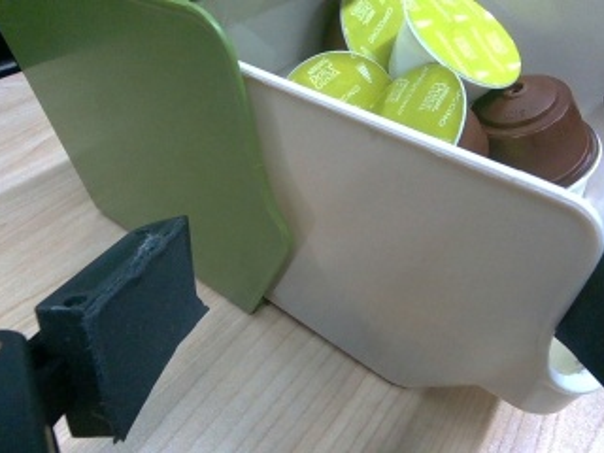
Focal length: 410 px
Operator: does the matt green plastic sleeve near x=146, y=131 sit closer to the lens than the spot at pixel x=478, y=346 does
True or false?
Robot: false
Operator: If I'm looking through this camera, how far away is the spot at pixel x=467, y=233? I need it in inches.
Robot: 3.2 inches
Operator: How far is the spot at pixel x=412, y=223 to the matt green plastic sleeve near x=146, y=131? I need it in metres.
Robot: 0.099 metres
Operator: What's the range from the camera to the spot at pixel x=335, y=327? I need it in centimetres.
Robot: 15.8 centimetres
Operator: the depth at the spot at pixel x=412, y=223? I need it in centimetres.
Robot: 8.8 centimetres
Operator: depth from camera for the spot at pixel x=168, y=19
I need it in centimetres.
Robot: 10.0 centimetres
